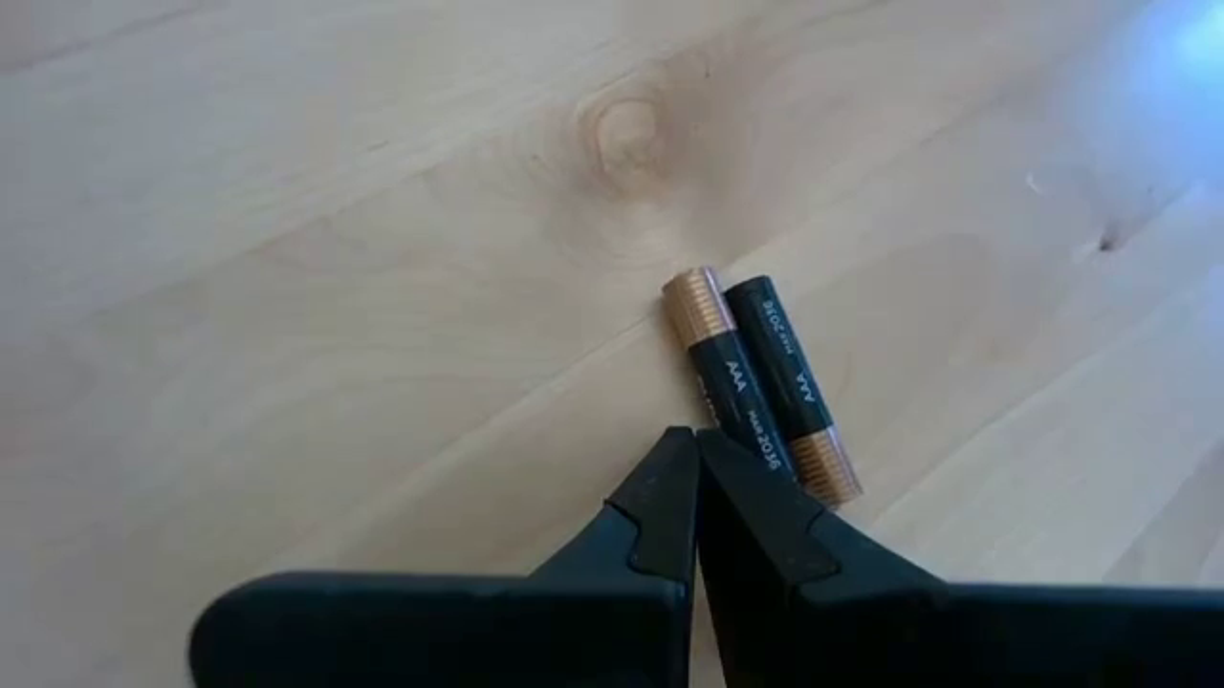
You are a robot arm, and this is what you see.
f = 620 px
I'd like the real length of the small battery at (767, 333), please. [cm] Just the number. 4.2
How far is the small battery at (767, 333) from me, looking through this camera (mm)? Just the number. 110
